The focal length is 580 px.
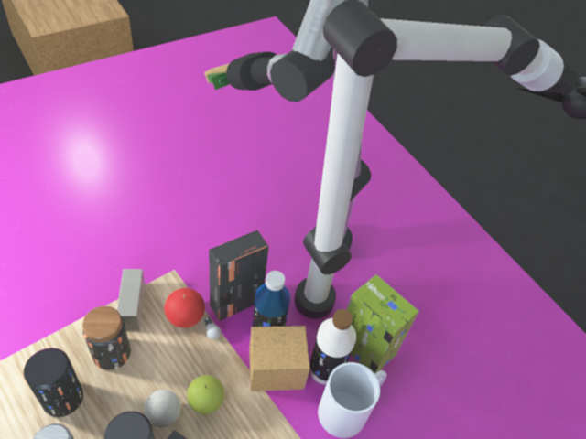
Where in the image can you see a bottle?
(332, 346)

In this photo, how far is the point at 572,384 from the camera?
42.06 inches

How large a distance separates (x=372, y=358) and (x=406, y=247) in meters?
0.309

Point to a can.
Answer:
(53,381)

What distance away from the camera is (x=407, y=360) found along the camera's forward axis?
106.5cm

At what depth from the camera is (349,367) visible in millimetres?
935

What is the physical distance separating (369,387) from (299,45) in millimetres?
548

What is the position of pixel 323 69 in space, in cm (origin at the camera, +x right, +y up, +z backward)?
(4.3, 20.8, -80.3)

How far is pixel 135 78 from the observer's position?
1495 mm

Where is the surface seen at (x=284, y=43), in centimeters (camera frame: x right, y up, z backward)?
(-2.5, 50.5, -165.9)

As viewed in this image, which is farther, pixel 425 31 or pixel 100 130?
pixel 100 130

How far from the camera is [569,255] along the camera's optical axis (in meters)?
2.302

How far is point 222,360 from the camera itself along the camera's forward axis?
1.028 meters

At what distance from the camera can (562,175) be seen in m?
2.597

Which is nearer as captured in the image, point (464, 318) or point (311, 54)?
point (311, 54)

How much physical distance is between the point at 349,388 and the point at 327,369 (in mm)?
61

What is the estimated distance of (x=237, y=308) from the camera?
107.8 centimetres

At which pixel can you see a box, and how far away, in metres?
(236, 273), 0.983 metres

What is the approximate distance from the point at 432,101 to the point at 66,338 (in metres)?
2.255
